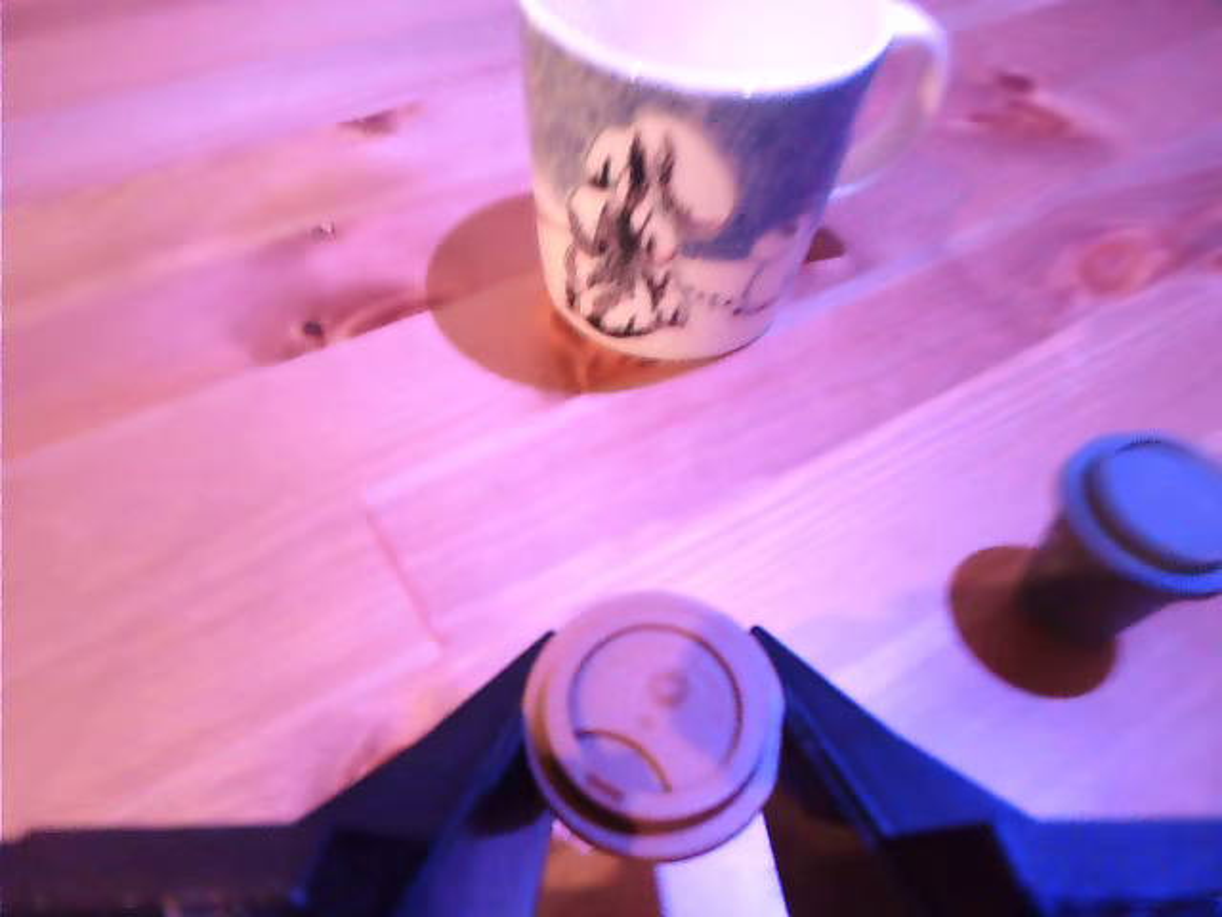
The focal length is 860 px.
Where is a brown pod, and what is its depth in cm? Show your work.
Location: (653, 721)
Endpoints: (630, 857), (673, 598)
Apparent span = sqrt((673 - 630)**2 + (857 - 598)**2) = 263 px
True span ~ 2.9 cm
Depth = focal length * true span / apparent span = 860 * 2.9 / 263 = 9.5 cm
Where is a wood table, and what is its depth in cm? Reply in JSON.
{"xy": [210, 537], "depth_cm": 19.1}
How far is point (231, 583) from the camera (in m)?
0.18
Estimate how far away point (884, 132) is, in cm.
23.5
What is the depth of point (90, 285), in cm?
23.4
